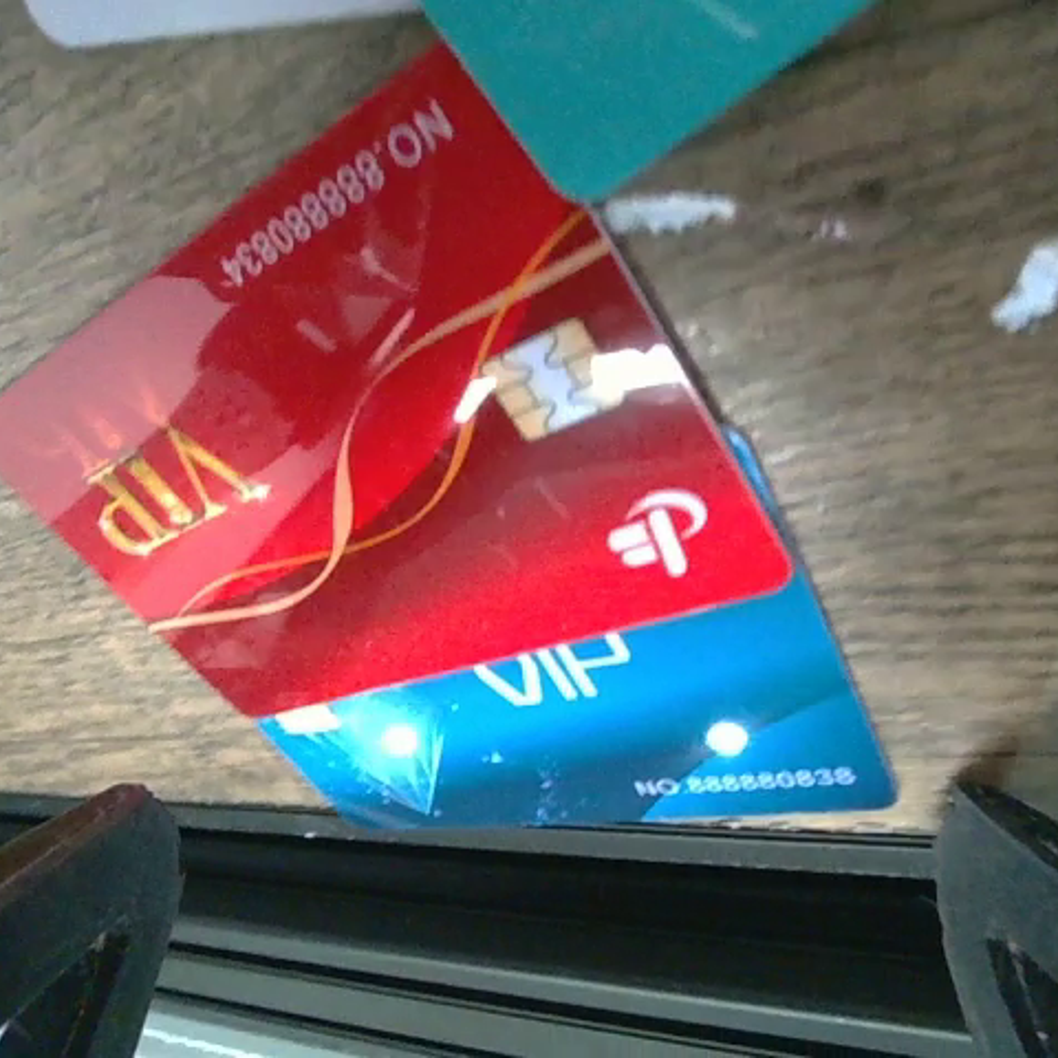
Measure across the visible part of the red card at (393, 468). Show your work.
Actual size ≈ 5.4 cm
Opposite edges: (203, 233), (537, 646)
Apparent size = sqrt((537 - 203)^2 + (646 - 233)^2) = 531 px
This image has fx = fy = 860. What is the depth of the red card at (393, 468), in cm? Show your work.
Depth = focal length * actual size / apparent size = 860 * 5.4 / 531 = 8.7 cm
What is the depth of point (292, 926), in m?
0.177
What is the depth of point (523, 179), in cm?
6.5
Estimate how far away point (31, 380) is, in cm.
9.6
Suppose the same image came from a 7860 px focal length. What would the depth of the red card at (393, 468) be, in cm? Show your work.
Depth = focal length * actual size / apparent size = 7860 * 5.4 / 531 = 79.9 cm
